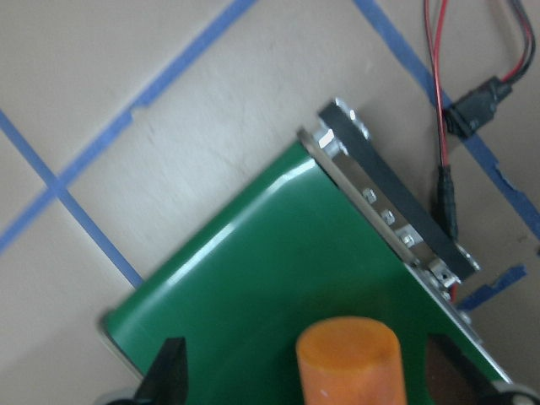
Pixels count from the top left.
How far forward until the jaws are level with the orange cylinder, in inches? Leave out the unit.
0.3

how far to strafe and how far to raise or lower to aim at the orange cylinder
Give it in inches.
right 0.8, down 0.3

